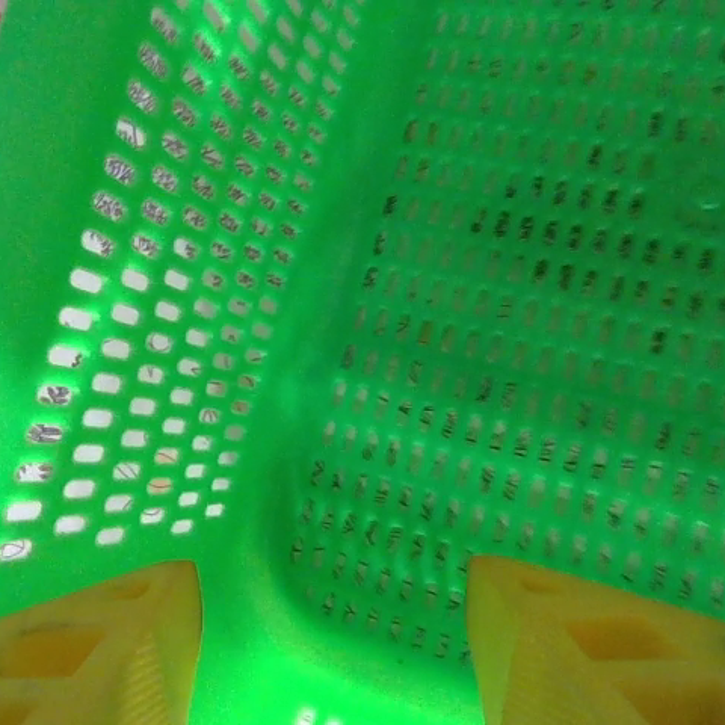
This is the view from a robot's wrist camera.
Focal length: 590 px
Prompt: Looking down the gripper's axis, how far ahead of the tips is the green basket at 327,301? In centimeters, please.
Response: approximately 9.7 centimeters

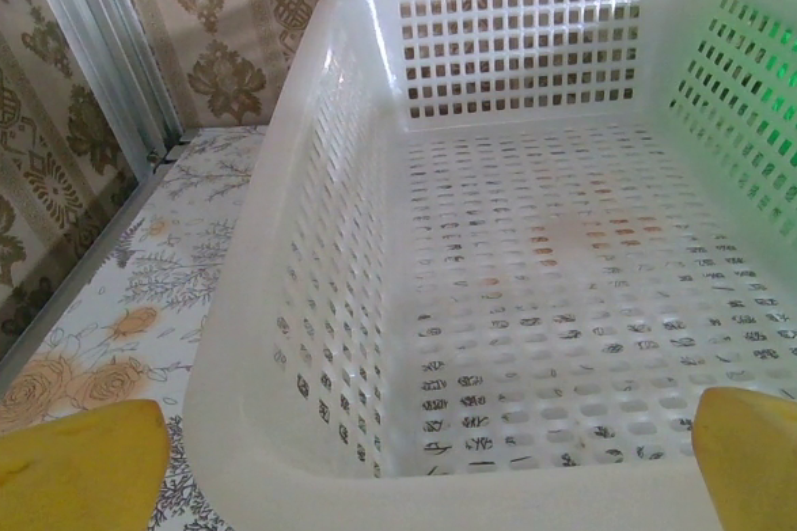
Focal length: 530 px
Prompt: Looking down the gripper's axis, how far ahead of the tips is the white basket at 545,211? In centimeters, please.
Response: approximately 21.5 centimeters

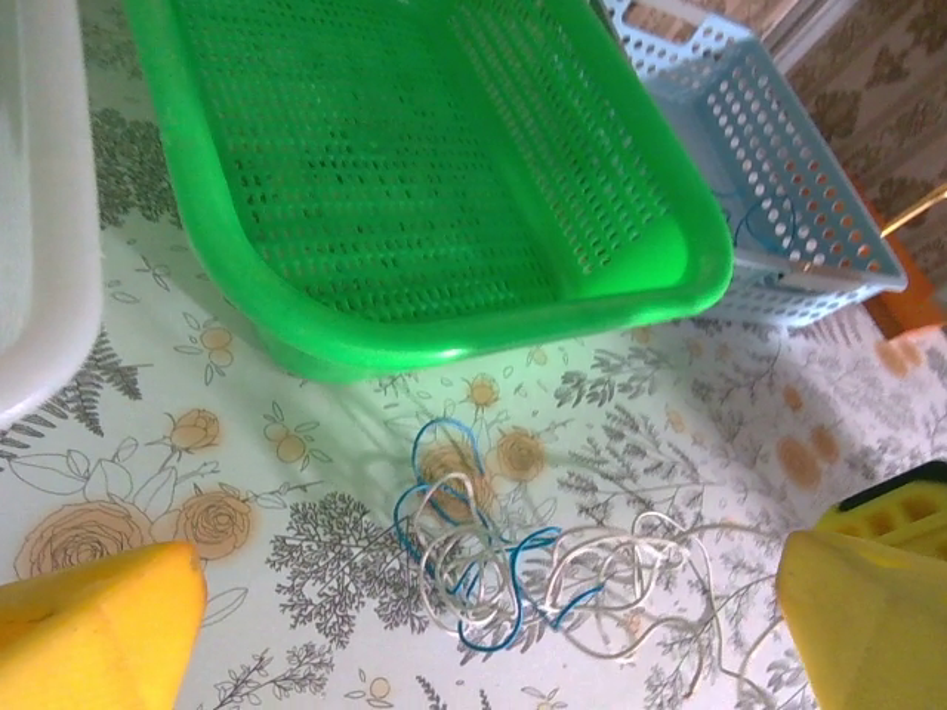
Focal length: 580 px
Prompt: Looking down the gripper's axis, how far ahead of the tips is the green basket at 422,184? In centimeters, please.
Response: approximately 29.9 centimeters

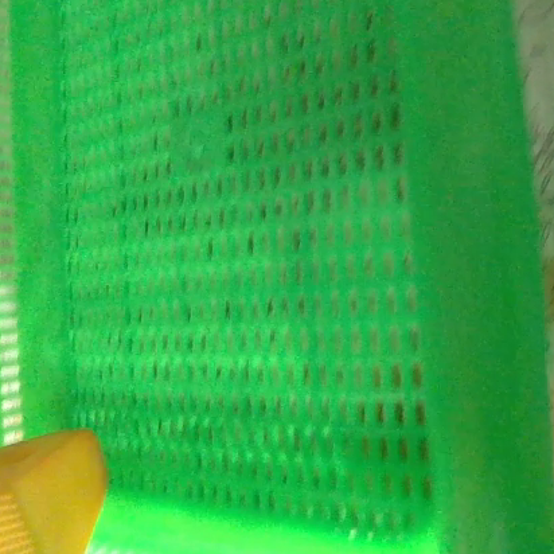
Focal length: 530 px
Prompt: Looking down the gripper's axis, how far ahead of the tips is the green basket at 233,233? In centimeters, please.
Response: approximately 11.2 centimeters

